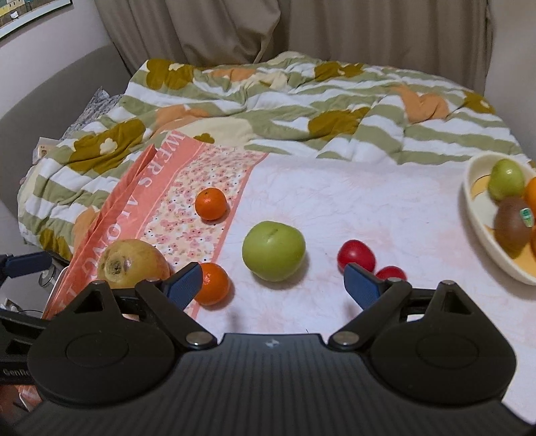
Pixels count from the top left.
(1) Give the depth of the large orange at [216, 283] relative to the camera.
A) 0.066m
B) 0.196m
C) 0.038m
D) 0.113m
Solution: B) 0.196m
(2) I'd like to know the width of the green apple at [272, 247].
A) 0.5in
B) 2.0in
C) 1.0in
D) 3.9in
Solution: B) 2.0in
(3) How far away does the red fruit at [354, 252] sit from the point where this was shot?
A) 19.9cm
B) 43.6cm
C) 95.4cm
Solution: A) 19.9cm
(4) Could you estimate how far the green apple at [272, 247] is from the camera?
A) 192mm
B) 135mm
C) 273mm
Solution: A) 192mm
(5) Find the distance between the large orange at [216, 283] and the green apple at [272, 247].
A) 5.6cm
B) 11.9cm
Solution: A) 5.6cm
